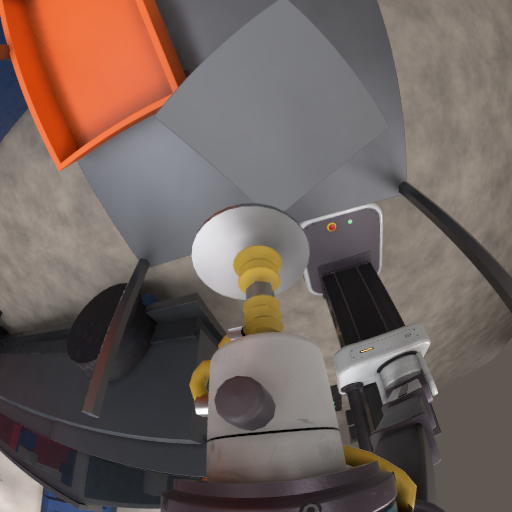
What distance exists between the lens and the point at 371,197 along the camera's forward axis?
507mm

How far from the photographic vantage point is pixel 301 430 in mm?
47

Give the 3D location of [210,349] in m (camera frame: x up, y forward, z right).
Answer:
(-0.550, 1.344, -0.268)

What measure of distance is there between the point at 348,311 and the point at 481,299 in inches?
106.89

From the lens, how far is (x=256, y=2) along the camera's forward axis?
0.256 m

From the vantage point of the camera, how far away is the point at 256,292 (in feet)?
0.331

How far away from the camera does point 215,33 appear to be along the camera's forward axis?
293mm

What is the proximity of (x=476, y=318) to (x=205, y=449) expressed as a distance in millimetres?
3811

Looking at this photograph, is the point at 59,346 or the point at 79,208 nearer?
the point at 79,208

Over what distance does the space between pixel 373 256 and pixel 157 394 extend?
4.540 feet

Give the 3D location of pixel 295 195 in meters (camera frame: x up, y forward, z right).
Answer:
(0.068, 0.267, 0.045)

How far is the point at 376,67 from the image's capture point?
1.078 ft

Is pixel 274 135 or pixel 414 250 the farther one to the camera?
pixel 414 250

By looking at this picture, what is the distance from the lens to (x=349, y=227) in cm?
114.5

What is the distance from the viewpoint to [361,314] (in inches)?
41.00

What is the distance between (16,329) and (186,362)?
10.719ft

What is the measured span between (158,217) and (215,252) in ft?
1.485

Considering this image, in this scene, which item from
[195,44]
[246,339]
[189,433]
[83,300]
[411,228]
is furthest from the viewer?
[83,300]

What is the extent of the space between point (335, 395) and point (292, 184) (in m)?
4.019

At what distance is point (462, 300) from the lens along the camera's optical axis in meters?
2.089

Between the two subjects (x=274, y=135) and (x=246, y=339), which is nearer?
(x=246, y=339)

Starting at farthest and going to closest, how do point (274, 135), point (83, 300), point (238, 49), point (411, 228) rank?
point (83, 300) → point (411, 228) → point (274, 135) → point (238, 49)

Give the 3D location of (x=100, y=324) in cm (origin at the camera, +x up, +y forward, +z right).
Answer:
(-43.5, 128.4, -98.7)
